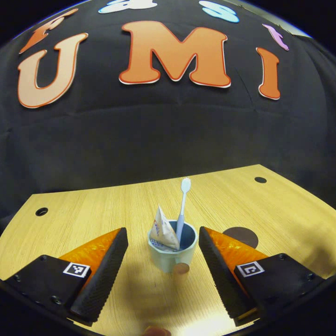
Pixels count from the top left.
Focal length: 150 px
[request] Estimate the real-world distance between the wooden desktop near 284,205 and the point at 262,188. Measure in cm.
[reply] 14.2
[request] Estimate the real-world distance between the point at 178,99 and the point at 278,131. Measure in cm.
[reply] 56.8
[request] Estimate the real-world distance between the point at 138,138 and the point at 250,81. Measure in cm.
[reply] 52.7
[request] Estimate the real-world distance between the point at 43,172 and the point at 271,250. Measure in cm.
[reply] 81.9
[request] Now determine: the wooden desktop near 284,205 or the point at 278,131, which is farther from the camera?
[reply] point at 278,131
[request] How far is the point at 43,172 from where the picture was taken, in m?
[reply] 0.454
